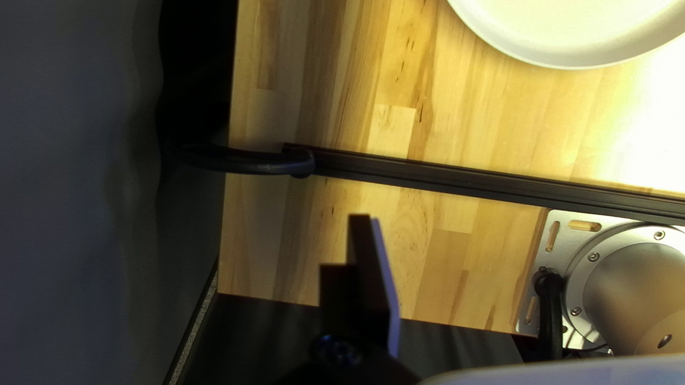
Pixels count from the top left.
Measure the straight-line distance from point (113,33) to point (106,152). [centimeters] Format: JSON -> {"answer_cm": 9.7}
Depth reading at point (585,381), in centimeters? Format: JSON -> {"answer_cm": 7.6}
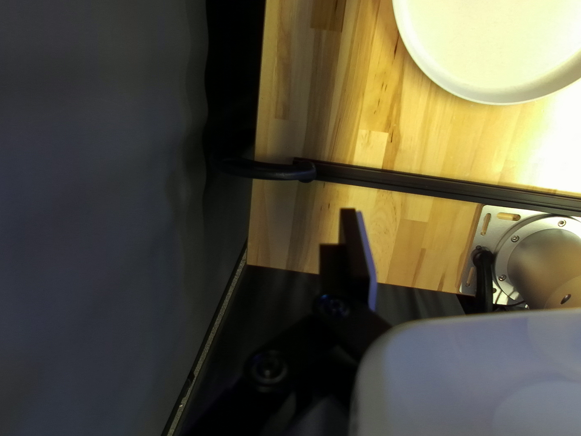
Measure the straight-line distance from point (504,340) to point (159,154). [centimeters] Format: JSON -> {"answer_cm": 47.0}
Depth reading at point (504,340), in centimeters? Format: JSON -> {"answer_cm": 7.2}
